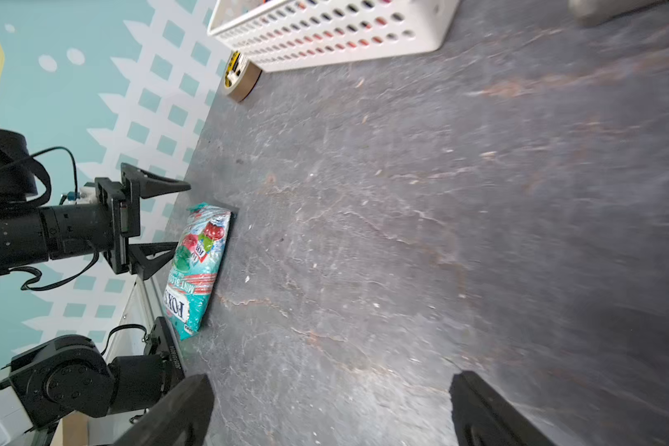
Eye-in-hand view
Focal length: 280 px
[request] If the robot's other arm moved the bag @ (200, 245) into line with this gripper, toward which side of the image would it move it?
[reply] right
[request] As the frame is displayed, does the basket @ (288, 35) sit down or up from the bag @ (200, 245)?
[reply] up
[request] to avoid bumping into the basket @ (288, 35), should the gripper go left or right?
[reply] right
